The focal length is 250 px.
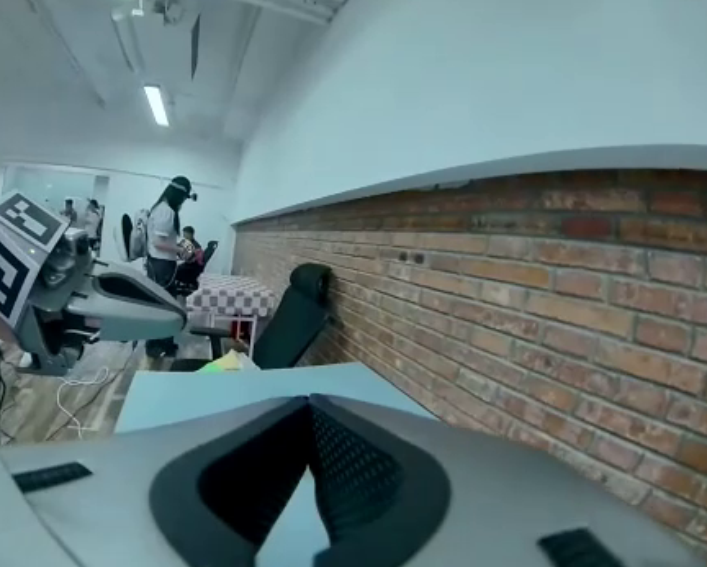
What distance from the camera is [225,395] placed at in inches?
22.21

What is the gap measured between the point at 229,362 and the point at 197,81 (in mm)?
3281

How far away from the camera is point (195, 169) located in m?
3.402

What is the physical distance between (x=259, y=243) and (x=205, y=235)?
2.007 meters

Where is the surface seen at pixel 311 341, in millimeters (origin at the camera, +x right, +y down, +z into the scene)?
(-170, 245, 1007)

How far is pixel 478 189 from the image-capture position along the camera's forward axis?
610 millimetres

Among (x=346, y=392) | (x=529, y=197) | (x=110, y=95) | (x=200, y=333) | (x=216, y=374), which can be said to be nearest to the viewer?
(x=529, y=197)

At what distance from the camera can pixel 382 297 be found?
2.976 feet

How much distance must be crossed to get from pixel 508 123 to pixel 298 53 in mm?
2124

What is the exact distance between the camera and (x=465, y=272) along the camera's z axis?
64.5cm

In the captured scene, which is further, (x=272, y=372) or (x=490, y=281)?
(x=272, y=372)

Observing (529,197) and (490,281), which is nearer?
(529,197)

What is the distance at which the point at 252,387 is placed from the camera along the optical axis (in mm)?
638

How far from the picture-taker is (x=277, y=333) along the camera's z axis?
1.202m

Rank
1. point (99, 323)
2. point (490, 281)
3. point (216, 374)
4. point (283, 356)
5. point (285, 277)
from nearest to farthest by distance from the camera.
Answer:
1. point (99, 323)
2. point (490, 281)
3. point (216, 374)
4. point (283, 356)
5. point (285, 277)

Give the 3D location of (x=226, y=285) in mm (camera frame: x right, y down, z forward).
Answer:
(-1011, 29, 1803)

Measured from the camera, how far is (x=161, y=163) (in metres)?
3.075

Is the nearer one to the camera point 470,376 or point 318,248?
point 470,376

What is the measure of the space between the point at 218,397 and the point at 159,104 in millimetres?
3576

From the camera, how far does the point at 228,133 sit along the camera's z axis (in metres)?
3.425

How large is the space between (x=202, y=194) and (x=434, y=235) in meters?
4.217

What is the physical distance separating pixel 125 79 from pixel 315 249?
390.6 cm

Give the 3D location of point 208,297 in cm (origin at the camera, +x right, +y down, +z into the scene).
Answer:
(-104.7, 11.4, 159.7)
